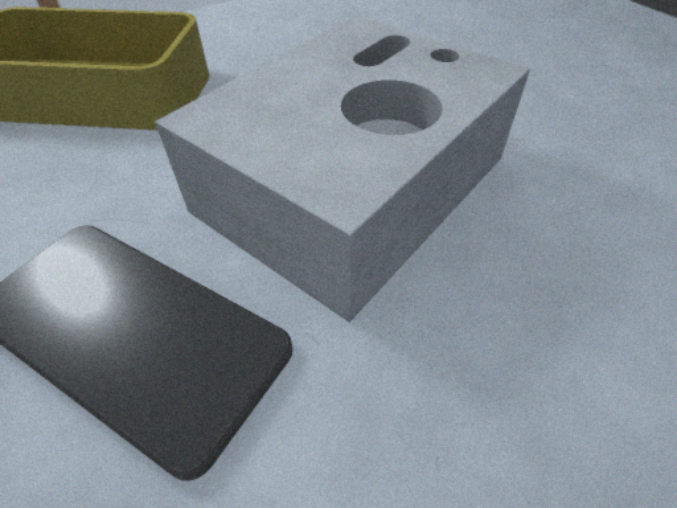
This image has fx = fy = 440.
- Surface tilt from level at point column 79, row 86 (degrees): 90
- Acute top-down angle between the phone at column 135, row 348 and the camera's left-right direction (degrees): 31
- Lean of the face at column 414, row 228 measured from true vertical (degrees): 0
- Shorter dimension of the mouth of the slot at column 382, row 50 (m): 0.017
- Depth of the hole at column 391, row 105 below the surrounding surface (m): 0.023
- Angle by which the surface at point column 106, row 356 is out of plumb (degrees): 90
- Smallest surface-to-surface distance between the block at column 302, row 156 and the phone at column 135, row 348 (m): 0.024
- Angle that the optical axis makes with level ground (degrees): 49
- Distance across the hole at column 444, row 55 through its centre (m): 0.016
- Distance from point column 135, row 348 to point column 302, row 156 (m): 0.109
